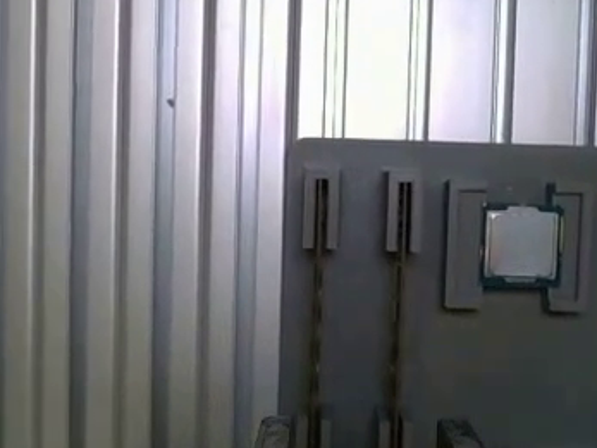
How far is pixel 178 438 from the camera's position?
0.325 m

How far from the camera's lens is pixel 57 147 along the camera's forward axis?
0.323 m

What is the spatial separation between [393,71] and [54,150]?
163 mm

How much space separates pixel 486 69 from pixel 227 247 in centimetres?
14.6

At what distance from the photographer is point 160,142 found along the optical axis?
32.2 cm

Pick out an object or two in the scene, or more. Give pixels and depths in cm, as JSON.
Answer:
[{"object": "small square silver chip", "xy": [520, 242], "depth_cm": 29.8}, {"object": "grey holder", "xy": [506, 378], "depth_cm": 31.2}]

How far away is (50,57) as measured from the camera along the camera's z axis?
0.321 m

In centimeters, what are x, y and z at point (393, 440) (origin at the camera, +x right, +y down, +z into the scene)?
(4.3, 9.7, 30.5)

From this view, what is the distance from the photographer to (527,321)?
0.310 m

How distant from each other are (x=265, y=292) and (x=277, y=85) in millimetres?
97

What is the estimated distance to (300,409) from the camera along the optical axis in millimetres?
316

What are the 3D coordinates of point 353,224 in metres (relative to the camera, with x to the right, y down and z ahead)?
(0.025, 0.000, 0.311)

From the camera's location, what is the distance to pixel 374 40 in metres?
0.316

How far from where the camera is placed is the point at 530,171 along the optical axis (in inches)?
12.11

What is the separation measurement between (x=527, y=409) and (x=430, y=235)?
0.306ft
